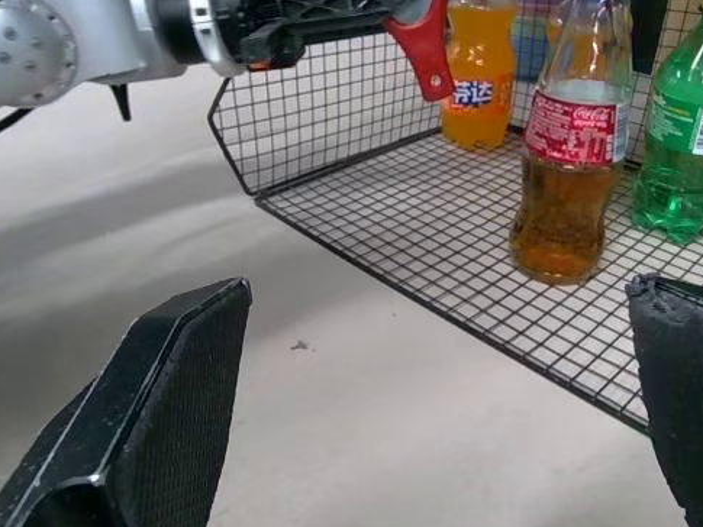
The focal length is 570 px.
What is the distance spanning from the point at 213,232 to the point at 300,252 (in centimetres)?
6.7

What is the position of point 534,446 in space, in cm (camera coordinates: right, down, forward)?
(7.4, 7.4, 23.0)

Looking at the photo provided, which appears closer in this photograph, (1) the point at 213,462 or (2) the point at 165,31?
(1) the point at 213,462

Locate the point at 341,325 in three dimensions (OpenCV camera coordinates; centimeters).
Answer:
(-0.5, 3.2, 30.3)

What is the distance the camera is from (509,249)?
0.360m

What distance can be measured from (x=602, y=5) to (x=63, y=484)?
0.298 meters

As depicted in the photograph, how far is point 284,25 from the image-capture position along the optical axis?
0.303 meters

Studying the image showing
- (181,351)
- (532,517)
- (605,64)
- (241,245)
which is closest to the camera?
(181,351)

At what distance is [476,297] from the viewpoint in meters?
0.321

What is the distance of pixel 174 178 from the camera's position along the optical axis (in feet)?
1.507

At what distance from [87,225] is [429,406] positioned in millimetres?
278

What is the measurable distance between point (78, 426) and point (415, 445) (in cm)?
18.8

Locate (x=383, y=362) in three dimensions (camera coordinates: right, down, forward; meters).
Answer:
(0.016, 0.048, 0.278)

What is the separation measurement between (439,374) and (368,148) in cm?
27.1

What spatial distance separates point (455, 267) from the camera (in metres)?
0.347

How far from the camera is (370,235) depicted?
0.381 metres

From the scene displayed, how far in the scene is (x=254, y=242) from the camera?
14.89 inches

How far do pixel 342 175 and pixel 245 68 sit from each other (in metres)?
0.150

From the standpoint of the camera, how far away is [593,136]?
0.281 m

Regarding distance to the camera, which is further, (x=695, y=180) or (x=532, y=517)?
(x=695, y=180)

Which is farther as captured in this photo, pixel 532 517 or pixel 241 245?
pixel 241 245

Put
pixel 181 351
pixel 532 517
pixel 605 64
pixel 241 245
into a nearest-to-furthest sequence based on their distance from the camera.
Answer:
1. pixel 181 351
2. pixel 532 517
3. pixel 605 64
4. pixel 241 245

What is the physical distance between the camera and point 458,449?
0.230 metres
